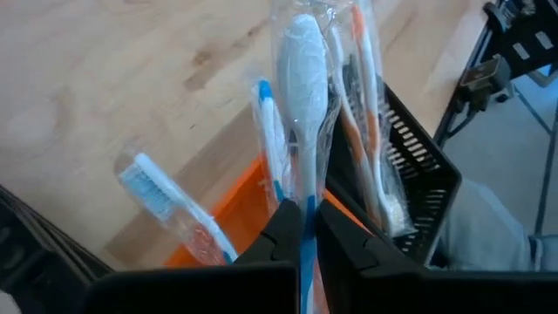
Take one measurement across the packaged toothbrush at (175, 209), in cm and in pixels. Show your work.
Physical size ~ 1.8 cm
Edge pixels: (161, 224), (188, 196)
Size in the image = sqrt((188 - 161)**2 + (224 - 196)**2) = 39 px
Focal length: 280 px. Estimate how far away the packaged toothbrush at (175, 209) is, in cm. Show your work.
Depth = focal length * physical size / size in the image = 280 * 1.8 / 39 = 12.9 cm
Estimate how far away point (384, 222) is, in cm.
23.2
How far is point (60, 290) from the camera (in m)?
0.109
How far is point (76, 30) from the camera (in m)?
0.201
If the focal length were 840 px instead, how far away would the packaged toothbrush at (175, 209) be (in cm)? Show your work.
Depth = focal length * physical size / size in the image = 840 * 1.8 / 39 = 38.8 cm
